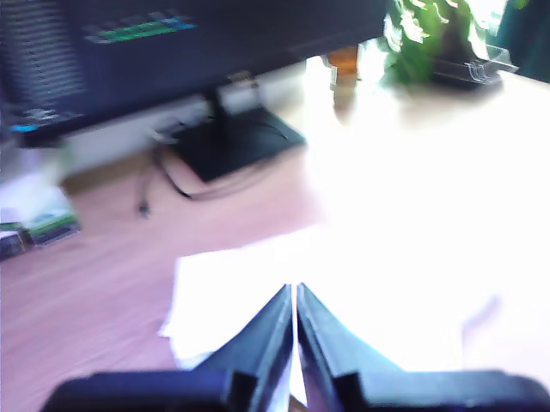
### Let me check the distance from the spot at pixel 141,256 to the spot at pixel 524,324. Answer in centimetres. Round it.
38 cm

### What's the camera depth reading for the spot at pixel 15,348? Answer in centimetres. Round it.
34 cm

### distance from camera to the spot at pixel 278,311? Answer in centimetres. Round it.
11 cm

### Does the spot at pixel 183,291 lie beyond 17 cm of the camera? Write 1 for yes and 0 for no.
1

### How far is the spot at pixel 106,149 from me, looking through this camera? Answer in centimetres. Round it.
59 cm

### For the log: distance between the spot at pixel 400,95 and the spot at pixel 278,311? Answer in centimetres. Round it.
71 cm

